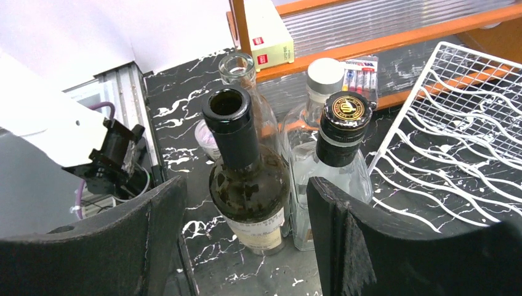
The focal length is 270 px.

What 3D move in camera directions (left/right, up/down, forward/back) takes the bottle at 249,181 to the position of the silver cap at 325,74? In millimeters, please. 66 mm right, 93 mm up, 26 mm forward
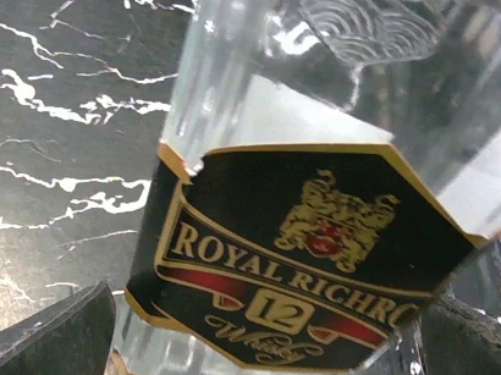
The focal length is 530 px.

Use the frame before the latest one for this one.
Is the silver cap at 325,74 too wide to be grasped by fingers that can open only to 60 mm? no
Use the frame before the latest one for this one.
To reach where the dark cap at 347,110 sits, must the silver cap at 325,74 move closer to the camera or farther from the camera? closer
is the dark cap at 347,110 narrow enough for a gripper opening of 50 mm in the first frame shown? yes
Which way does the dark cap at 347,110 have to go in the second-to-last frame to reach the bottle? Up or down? down
